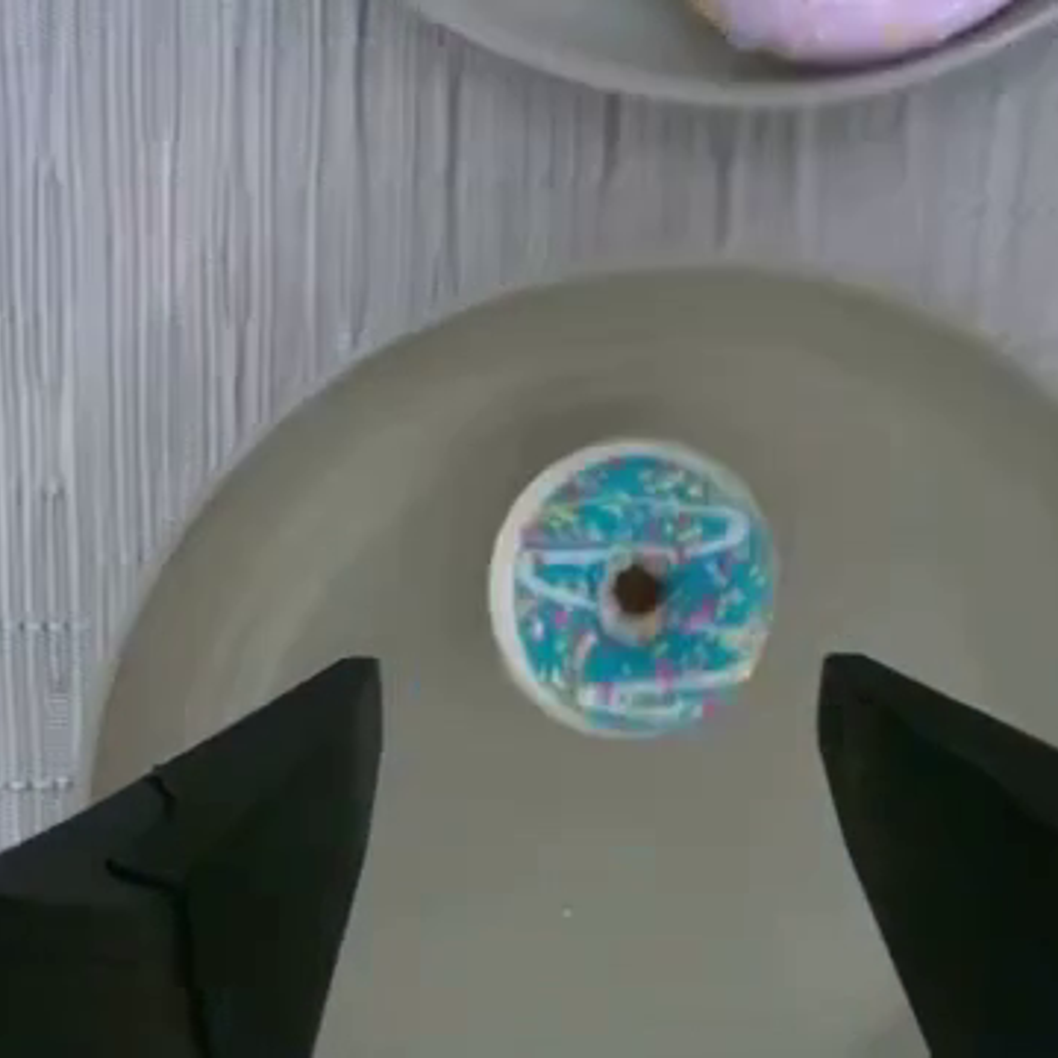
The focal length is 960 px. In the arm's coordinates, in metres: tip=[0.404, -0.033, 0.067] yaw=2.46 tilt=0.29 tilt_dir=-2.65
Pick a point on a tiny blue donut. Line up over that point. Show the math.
Tiny blue donut: at (636, 589)
Going straight down, the gripper lands at: (547, 624)
Error right in the picture ≈ 0.015 m
Error up in the picture ≈ 0.006 m
Picture right, in the arm's axes = (cos(yaw), sin(yaw)) = (cos(2.46), sin(2.46)) = (-0.777, 0.630)
Picture up, in the arm's axes = (-sin(yaw), cos(yaw)) = (-0.630, -0.777)
Move = error right × picture right + error up × picture up = 0.015 × (-0.777, 0.630) + 0.006 × (-0.630, -0.777) = (-0.015, 0.005) m
Target = tip + move = (0.404, -0.033) + (-0.015, 0.005) = (0.389, -0.028) m
Distance to move = √((-0.015)² + 0.005²) = 0.016 m
Already lined up (within 0.02 m)? 0.016 < 0.02, so yes
